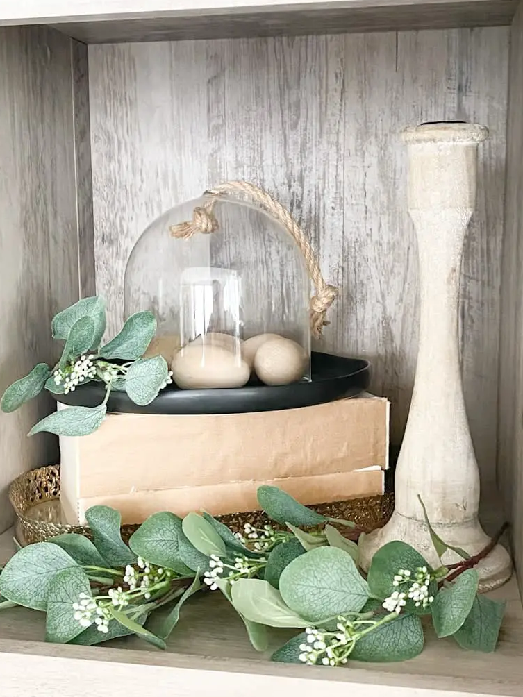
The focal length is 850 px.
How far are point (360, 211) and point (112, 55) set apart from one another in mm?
350

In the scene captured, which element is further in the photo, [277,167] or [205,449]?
[277,167]

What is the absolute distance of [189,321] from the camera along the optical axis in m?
0.80

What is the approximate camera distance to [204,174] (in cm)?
101

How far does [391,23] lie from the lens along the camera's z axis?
0.91 m

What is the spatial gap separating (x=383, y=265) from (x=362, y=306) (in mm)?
54

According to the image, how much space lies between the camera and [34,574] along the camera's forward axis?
2.01 feet

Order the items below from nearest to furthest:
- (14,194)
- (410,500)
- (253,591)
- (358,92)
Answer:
(253,591)
(410,500)
(14,194)
(358,92)

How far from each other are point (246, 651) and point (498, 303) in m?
0.55

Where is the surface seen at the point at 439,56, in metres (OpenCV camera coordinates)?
(0.20, -0.33, 0.95)

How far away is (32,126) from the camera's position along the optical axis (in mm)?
867

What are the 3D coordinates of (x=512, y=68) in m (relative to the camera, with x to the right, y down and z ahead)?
(0.27, -0.30, 0.90)

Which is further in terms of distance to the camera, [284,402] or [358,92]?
[358,92]

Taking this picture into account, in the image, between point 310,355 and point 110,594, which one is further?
point 310,355

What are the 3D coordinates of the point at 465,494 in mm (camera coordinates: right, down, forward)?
(165, 118, 684)

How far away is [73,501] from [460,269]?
387mm

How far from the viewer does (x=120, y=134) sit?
102cm

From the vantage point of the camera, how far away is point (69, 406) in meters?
0.75

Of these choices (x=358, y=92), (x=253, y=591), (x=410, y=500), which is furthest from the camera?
(x=358, y=92)

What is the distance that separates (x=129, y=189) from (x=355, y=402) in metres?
0.42

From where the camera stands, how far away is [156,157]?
1.01m

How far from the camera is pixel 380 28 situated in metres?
0.94

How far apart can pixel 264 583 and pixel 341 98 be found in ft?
2.01
